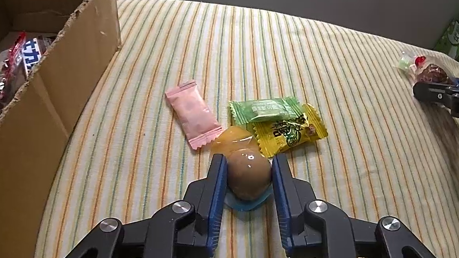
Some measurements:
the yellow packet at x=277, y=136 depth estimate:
14.9 cm.
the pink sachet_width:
2.1 cm.
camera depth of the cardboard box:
15.6 cm.
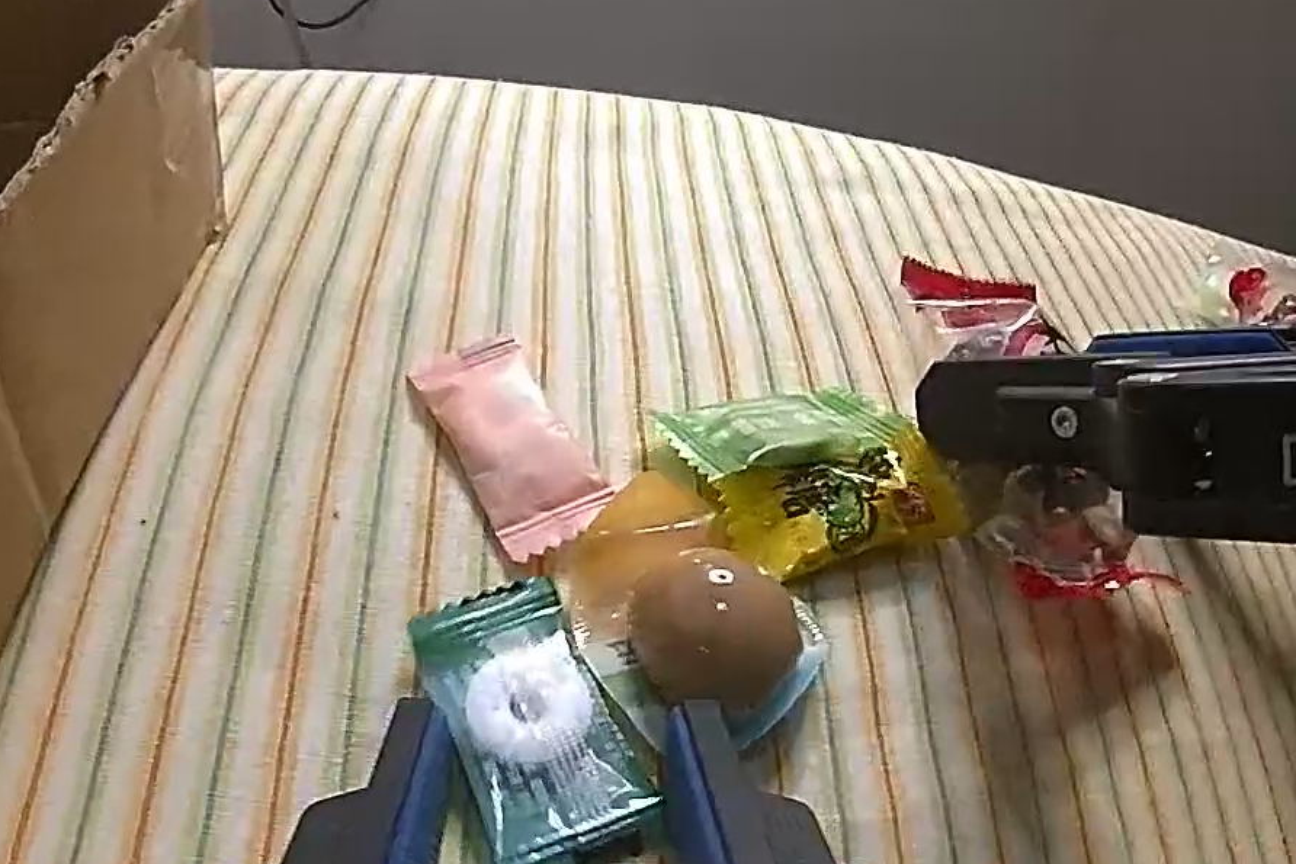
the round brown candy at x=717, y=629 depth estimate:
13.0 cm.
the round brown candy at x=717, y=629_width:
2.6 cm.
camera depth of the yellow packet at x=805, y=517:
15.4 cm.
